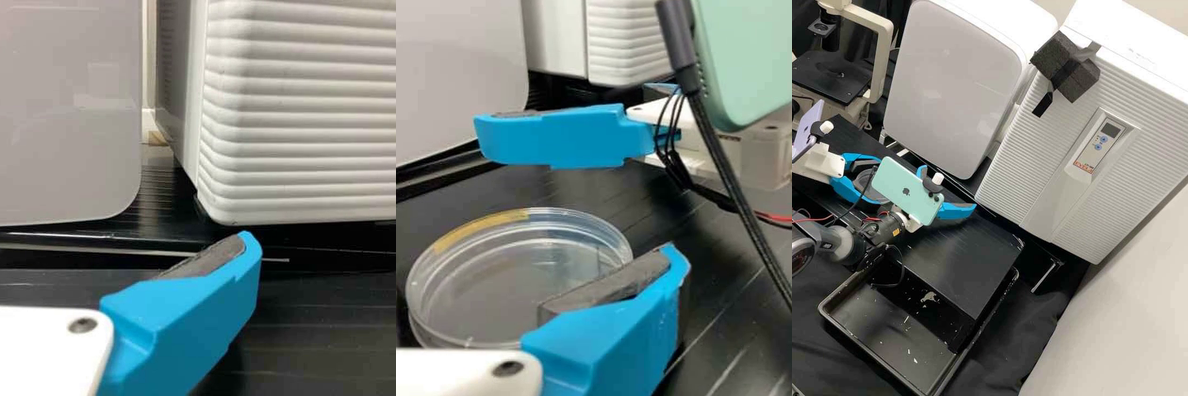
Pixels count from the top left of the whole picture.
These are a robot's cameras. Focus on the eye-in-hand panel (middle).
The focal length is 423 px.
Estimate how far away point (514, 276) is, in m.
0.19
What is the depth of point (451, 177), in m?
0.30
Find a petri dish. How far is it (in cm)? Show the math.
Location: (487, 289)
Endpoints: (414, 335), (585, 213)
Size in the image = √((585 - 414)² + (335 - 213)²) = 210 px
Real size ≈ 9.1 cm
Distance from the camera = focal length × real size / size in the image = 423 × 9.1 / 210 = 18.3 cm
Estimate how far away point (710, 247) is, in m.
0.23
